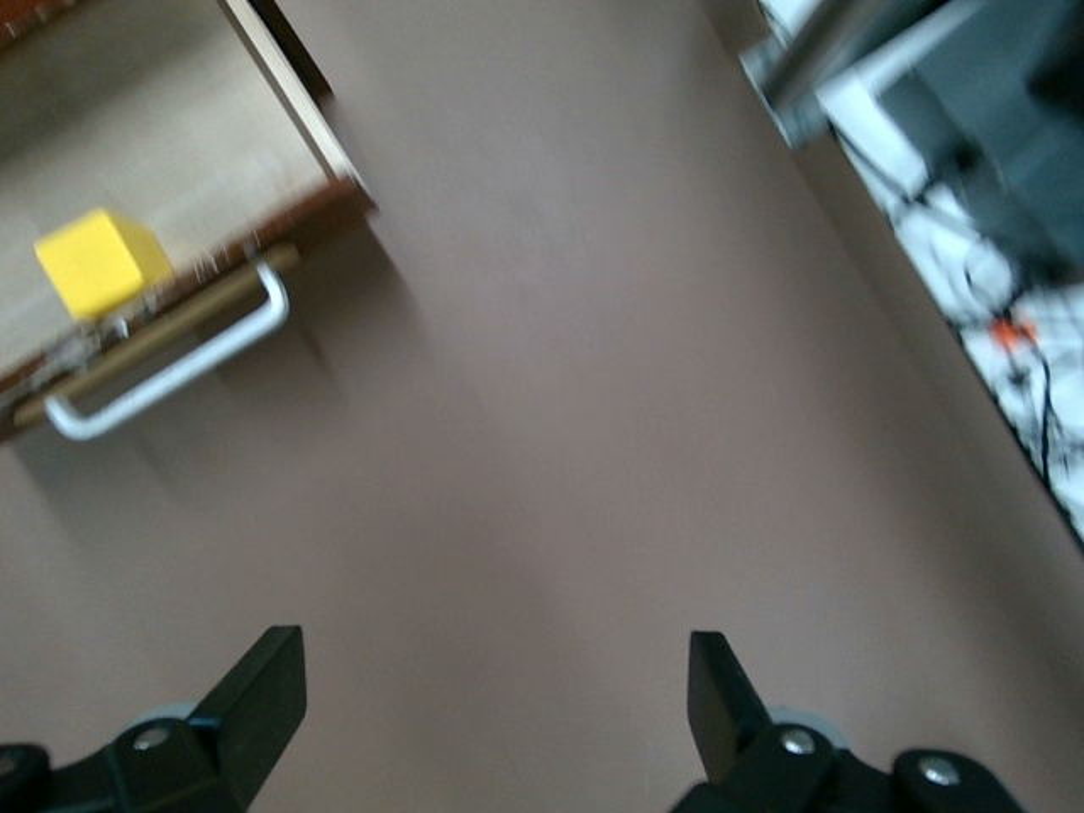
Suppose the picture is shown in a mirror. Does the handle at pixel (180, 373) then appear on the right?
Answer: Yes.
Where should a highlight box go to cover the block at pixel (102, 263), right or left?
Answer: Left.
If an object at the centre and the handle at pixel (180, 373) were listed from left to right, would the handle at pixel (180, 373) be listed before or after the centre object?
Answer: Before.
